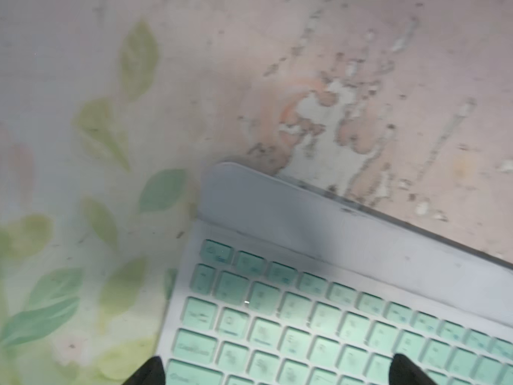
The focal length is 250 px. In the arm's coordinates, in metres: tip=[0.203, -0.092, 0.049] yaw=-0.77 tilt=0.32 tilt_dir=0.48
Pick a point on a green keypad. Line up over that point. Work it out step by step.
Green keypad: at (266, 294)
Spot straight below the gripper: (272, 297)
Error right in the picture ≈ -0.004 m
Error up in the picture ≈ 0.001 m
Picture right, in the arm's axes = (cos(yaw), sin(yaw)) = (cos(-0.77), sin(-0.77)) = (0.718, -0.696)
Picture up, in the arm's axes = (-sin(yaw), cos(yaw)) = (0.696, 0.718)
Move = error right × picture right + error up × picture up = -0.004 × (0.718, -0.696) + 0.001 × (0.696, 0.718) = (-0.002, 0.004) m
Target = tip + move = (0.203, -0.092) + (-0.002, 0.004) = (0.201, -0.088) m
Length of the move = √((-0.002)² + 0.004²) = 0.004 m
Lined up to begin with (within 0.02 m)? 0.004 < 0.02, so yes
